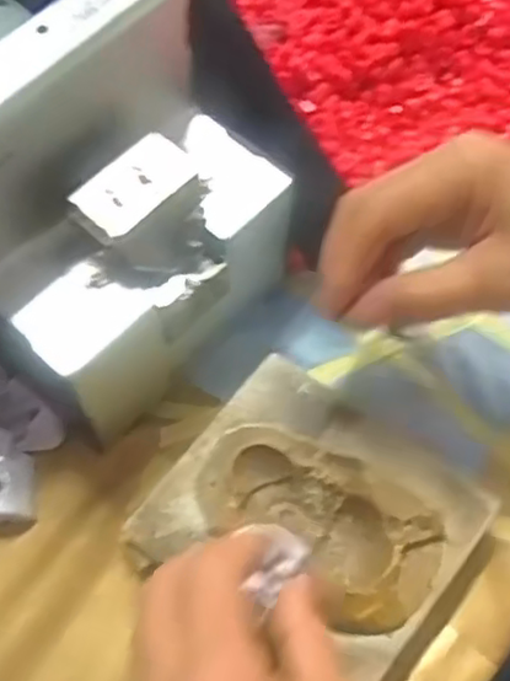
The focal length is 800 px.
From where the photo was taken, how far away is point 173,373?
0.36 m

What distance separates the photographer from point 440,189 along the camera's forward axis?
28.4cm

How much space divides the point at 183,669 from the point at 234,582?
29mm

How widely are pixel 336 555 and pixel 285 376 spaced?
8.0 centimetres

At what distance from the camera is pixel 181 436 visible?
14.11 inches

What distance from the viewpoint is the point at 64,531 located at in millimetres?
339

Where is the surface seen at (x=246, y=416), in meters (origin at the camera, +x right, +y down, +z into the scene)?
(-0.004, 0.034, 0.342)

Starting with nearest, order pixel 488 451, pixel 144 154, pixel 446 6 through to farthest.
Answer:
pixel 144 154, pixel 488 451, pixel 446 6

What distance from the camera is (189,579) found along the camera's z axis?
230 millimetres

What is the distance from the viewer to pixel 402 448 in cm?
33.6

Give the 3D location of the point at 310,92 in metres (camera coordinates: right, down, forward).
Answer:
(0.028, -0.129, 0.442)

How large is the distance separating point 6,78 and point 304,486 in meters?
0.19

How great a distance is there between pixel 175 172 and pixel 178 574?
15.5cm

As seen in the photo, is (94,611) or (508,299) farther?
(94,611)

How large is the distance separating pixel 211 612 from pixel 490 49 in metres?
0.35

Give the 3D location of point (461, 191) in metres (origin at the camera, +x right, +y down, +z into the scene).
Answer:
(0.070, -0.049, 0.283)

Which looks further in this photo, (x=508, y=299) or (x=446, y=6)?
(x=446, y=6)

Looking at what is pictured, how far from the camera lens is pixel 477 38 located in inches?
17.63

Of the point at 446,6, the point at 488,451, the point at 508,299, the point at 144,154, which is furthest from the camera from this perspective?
the point at 446,6

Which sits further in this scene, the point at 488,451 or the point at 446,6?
the point at 446,6

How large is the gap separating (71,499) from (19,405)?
0.163 ft

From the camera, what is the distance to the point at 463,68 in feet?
1.47

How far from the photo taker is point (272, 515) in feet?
1.06
